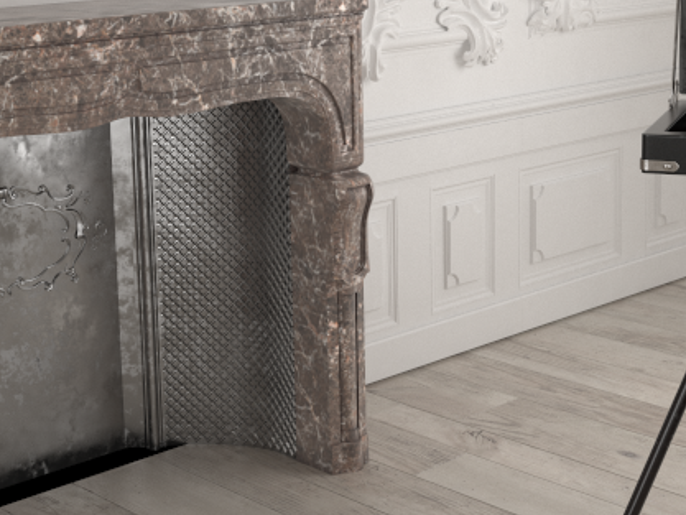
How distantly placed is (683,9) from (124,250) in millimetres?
1610

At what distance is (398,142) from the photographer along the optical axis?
4.42 meters

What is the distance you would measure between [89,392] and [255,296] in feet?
1.69

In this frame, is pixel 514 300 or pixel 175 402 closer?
pixel 175 402

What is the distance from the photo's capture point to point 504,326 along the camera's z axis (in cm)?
492

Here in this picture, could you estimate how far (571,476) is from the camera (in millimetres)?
3812

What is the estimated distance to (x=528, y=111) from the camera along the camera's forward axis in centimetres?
482

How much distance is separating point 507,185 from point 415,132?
20.4 inches

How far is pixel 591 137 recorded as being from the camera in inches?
200

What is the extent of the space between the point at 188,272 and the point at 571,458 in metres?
1.13

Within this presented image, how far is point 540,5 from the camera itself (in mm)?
4783

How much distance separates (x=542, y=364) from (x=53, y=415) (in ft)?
5.32

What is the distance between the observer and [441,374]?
4.60 metres

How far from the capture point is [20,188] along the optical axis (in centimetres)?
366

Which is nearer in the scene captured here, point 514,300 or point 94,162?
point 94,162

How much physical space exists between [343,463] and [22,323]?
35.7 inches

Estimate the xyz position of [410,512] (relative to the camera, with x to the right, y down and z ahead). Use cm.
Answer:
(16, 62, 361)

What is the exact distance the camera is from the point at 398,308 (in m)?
4.56

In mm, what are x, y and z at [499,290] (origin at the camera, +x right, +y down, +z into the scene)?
(518, 106, 4889)

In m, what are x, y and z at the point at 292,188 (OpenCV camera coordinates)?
(-0.13, -0.18, 3.75)

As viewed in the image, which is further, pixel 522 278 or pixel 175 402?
pixel 522 278
